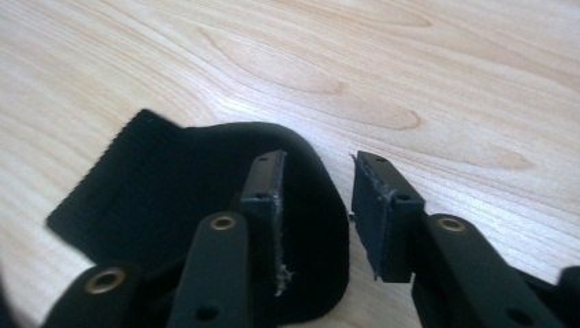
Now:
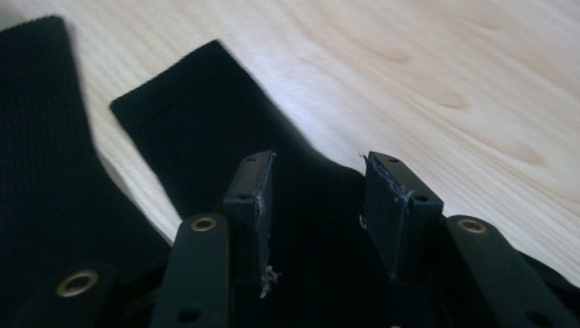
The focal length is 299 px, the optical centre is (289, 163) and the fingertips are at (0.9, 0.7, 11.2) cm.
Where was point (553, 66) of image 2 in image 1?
[506, 47]
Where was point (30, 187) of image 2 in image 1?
out of view
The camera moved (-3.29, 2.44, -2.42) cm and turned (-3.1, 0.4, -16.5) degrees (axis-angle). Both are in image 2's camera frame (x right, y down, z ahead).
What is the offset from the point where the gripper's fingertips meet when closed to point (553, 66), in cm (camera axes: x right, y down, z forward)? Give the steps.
In image 1: (506, 47)
Lens distortion: small
Without the rotation = (506, 47) rotated by (3.1, -0.4, 16.5) degrees = (533, 97)
Disparity in y = 97 - 66 = 31 px
Pixels from centre = 97 - 163 = -66 px
Depth = (focal length · move down - pixels from centre · move ahead) / disparity = (299 · 2.44 - (-66) · (-2.42)) / 31 = (729.56 - 159.72) / 31 = 569.84 / 31 = 18.4 cm
Right of the camera ≈ 16.4 cm
Down from the camera ≈ -6.1 cm
From the fingertips = (right, down, depth) - fingertips = (16.4, -6.1, 18.4) - (0.9, 0.7, 11.2) = (15.5, -6.8, 7.2) cm
If I closed now, would that point be between the fingertips? no
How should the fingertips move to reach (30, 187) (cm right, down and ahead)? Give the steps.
In image 1: out of view, so can't triangulate
Estimated depth ≈ 14.5 cm
Right of the camera = (x - centre x) · depth / focal length = (30 - 289) · 14.5 / 299 = -12.6 cm
Down from the camera = (y - centre y) · depth / focal length = (187 - 163) · 14.5 / 299 = 1.2 cm
From the fingertips = (right, down, depth) - fingertips = (-12.6, 1.2, 14.5) - (0.9, 0.7, 11.2) = (-13.5, 0.5, 3.3) cm
If I closed now, would that point be between the fingertips? no
